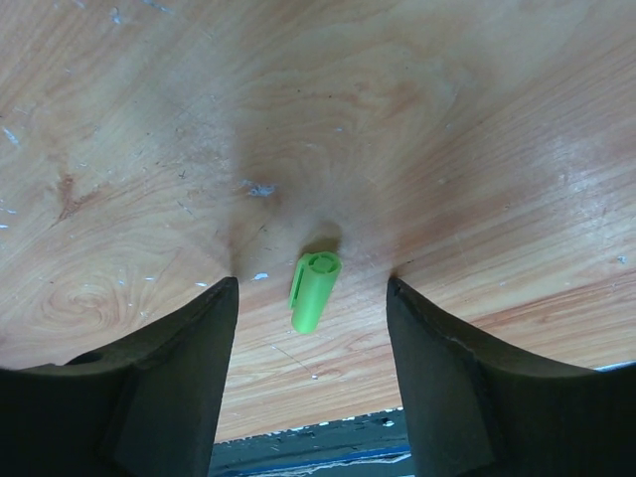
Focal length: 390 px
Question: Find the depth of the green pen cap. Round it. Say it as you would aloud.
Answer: five inches

